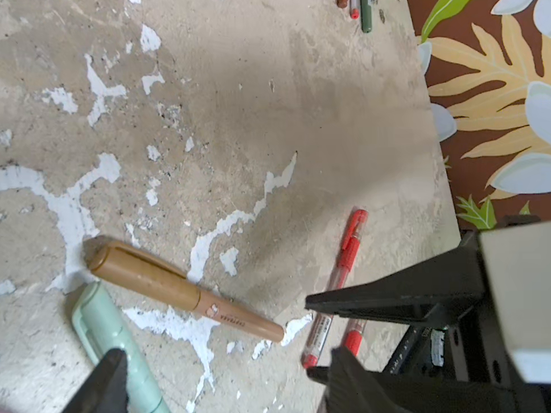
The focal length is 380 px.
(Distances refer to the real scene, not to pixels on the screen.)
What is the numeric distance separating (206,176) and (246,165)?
3.7cm

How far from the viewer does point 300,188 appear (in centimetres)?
30.0

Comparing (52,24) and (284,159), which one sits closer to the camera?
(52,24)

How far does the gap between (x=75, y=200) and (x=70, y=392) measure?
0.235ft

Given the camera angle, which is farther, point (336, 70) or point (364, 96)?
point (364, 96)

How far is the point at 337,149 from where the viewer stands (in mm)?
356

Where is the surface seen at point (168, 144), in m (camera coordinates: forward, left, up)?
(0.200, 0.059, 0.032)

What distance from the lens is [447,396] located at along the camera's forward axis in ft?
0.546

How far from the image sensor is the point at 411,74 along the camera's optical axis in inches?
22.29

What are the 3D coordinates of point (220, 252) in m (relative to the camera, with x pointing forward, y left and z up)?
(0.226, 0.034, -0.024)

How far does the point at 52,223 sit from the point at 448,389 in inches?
6.62

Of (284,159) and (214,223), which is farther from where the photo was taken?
(284,159)

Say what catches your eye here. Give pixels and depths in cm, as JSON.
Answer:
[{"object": "pale green pen", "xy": [143, 380], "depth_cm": 16.7}]

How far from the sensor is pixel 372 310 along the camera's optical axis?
204 millimetres

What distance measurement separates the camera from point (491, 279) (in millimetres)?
111

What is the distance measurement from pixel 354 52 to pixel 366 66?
0.027 m

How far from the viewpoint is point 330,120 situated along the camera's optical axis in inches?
13.87

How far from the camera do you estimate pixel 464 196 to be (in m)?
0.707
